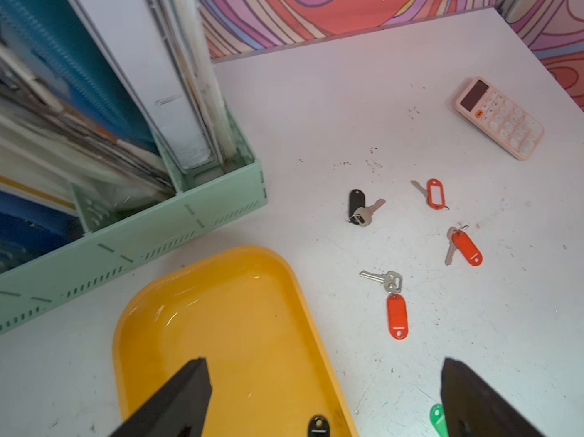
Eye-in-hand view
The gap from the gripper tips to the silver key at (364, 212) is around 0.293 m.
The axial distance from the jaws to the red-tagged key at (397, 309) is 0.190 m.
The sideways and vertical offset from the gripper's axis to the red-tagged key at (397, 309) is 0.089 m right and 0.152 m down.
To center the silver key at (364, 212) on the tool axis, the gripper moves 0.056 m right and 0.074 m down.
